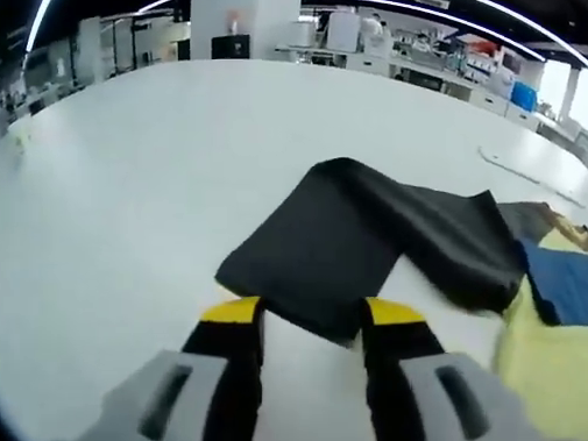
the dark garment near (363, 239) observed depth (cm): 17.0
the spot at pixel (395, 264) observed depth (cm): 15.5
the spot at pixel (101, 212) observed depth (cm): 17.7
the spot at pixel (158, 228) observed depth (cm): 17.0
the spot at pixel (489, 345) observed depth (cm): 10.2
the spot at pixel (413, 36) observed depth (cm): 441.7
